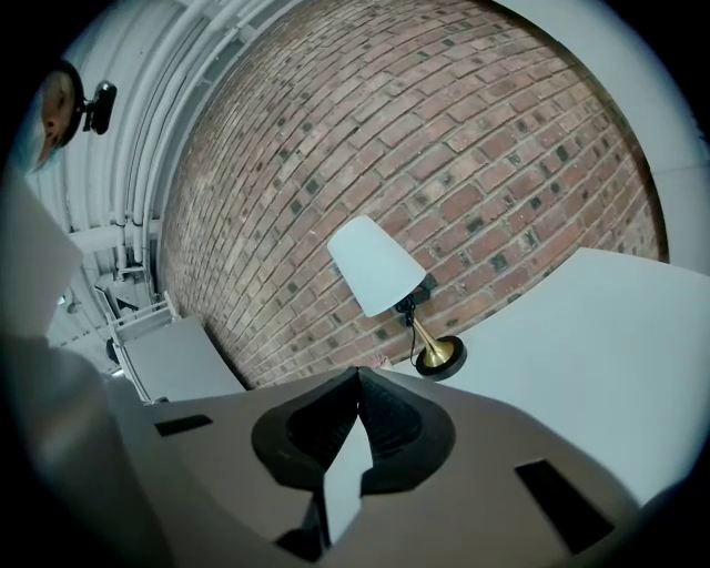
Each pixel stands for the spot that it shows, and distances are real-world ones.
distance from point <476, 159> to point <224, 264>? ~101cm.
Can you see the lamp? Yes.
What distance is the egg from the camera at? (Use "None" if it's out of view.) None
